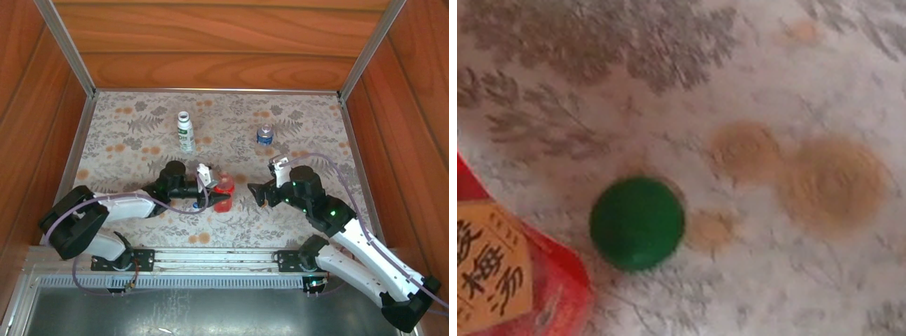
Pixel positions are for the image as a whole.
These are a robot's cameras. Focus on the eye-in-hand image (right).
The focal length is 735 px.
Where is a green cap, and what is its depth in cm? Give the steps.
Pixel: (638, 222)
Edge pixels: (604, 256), (673, 187)
Apparent size = √((673 − 604)² + (256 − 187)²) = 98 px
True size ≈ 4.1 cm
Depth = focal length × true size ÷ apparent size = 735 × 4.1 ÷ 98 = 30.7 cm
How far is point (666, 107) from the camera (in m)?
0.344
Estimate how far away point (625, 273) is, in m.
0.308
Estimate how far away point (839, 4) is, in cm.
35.3
